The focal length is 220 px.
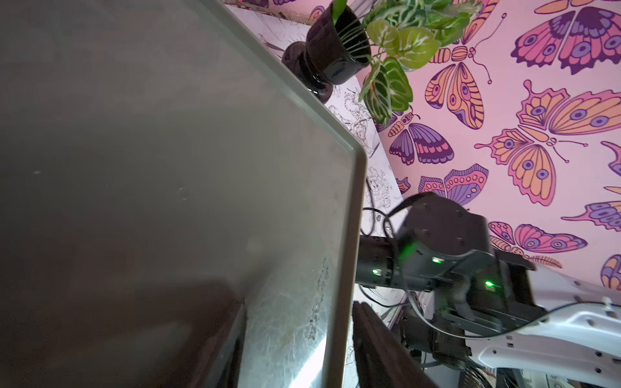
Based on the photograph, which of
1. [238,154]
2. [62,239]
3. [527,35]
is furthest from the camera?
[527,35]

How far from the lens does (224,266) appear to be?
0.102 metres

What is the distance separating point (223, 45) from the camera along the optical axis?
4.99 inches

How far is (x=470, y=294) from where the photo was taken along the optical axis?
0.209m

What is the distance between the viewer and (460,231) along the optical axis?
188mm

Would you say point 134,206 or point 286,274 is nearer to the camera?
point 134,206

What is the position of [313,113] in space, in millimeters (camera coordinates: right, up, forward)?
(9, 55, 164)

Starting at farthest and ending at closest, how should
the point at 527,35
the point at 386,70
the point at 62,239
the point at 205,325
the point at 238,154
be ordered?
the point at 527,35, the point at 386,70, the point at 238,154, the point at 205,325, the point at 62,239

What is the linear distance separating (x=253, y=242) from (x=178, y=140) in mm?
58

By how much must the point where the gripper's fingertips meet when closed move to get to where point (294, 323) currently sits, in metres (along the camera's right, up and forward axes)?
(-0.004, -0.018, 0.023)

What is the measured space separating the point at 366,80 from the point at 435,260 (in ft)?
0.659

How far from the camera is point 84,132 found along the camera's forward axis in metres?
0.080

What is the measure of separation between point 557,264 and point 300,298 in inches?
29.90

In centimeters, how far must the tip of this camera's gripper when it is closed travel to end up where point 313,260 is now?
4.3

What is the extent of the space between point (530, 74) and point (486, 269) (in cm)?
51.2

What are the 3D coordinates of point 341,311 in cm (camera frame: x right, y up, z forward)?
(2.6, -7.2, 13.8)

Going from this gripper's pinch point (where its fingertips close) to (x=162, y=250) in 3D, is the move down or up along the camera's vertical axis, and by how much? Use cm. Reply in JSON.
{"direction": "up", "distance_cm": 2.8}

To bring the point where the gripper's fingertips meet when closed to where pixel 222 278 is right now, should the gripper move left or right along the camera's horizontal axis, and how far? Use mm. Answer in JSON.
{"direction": "left", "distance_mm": 36}

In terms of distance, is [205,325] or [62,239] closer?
[62,239]

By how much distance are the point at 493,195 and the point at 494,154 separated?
4.15 inches

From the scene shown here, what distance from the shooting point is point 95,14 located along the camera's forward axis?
90mm

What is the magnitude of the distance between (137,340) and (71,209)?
4.8cm

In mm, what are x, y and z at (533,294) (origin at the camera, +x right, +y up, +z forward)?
(221, -92, 206)

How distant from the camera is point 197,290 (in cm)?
9.2

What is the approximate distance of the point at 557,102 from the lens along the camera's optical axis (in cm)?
45.8

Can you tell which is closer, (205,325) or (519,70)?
(205,325)

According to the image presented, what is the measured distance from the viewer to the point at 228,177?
11.2 centimetres
